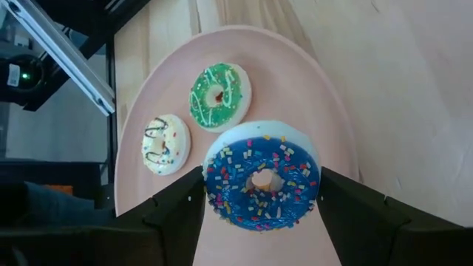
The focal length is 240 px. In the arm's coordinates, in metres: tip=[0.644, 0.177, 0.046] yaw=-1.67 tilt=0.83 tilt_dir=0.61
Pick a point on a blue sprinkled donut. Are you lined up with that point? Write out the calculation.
Blue sprinkled donut: at (261, 175)
Where the gripper would land if lowered vertically: (260, 175)
Gap right in the image ≈ 0.006 m
Gap up in the image ≈ 0.000 m
Image right, in the arm's axes = (cos(yaw), sin(yaw)) = (cos(-1.67), sin(-1.67)) = (-0.099, -0.995)
Image up, in the arm's axes = (-sin(yaw), cos(yaw)) = (0.995, -0.099)
Move = gap right * image right + gap up * image up = 0.006 * (-0.099, -0.995) + 0.000 * (0.995, -0.099) = (-0.001, -0.006) m
New position = tip + move = (0.644, 0.177) + (-0.001, -0.006) = (0.643, 0.171) m
Distance to move = sqrt((-0.001)^2 + (-0.006)^2) = 0.006 m
Lined up (within 0.02 m)? 0.006 < 0.02, so yes
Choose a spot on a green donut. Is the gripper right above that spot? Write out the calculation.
Green donut: at (220, 96)
Where the gripper would land if lowered vertically: (260, 175)
Gap right in the image ≈ -0.043 m
Gap up in the image ≈ 0.056 m
Image right, in the arm's axes = (cos(yaw), sin(yaw)) = (cos(-1.67), sin(-1.67)) = (-0.099, -0.995)
Image up, in the arm's axes = (-sin(yaw), cos(yaw)) = (0.995, -0.099)
Move = gap right * image right + gap up * image up = -0.043 * (-0.099, -0.995) + 0.056 * (0.995, -0.099) = (0.060, 0.037) m
New position = tip + move = (0.644, 0.177) + (0.060, 0.037) = (0.704, 0.214) m
Distance to move = sqrt(0.060^2 + 0.037^2) = 0.070 m
Lined up (within 0.02 m)? 0.070 >= 0.02, so no
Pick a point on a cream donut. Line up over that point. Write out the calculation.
Cream donut: at (164, 144)
Where the gripper would land if lowered vertically: (260, 175)
Gap right in the image ≈ -0.097 m
Gap up in the image ≈ 0.029 m
Image right, in the arm's axes = (cos(yaw), sin(yaw)) = (cos(-1.67), sin(-1.67)) = (-0.099, -0.995)
Image up, in the arm's axes = (-sin(yaw), cos(yaw)) = (0.995, -0.099)
Move = gap right * image right + gap up * image up = -0.097 * (-0.099, -0.995) + 0.029 * (0.995, -0.099) = (0.038, 0.094) m
New position = tip + move = (0.644, 0.177) + (0.038, 0.094) = (0.682, 0.271) m
Distance to move = sqrt(0.038^2 + 0.094^2) = 0.101 m
Lined up before moving (within 0.02 m)? 0.101 >= 0.02, so no
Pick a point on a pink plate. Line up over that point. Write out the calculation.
Pink plate: at (324, 117)
Where the gripper would land if lowered vertically: (260, 175)
Gap right in the image ≈ 0.024 m
Gap up in the image ≈ 0.030 m
Image right, in the arm's axes = (cos(yaw), sin(yaw)) = (cos(-1.67), sin(-1.67)) = (-0.099, -0.995)
Image up, in the arm's axes = (-sin(yaw), cos(yaw)) = (0.995, -0.099)
Move = gap right * image right + gap up * image up = 0.024 * (-0.099, -0.995) + 0.030 * (0.995, -0.099) = (0.027, -0.027) m
New position = tip + move = (0.644, 0.177) + (0.027, -0.027) = (0.671, 0.150) m
Distance to move = sqrt(0.027^2 + (-0.027)^2) = 0.038 m
Lined up before moving (within 0.02 m)? 0.038 >= 0.02, so no
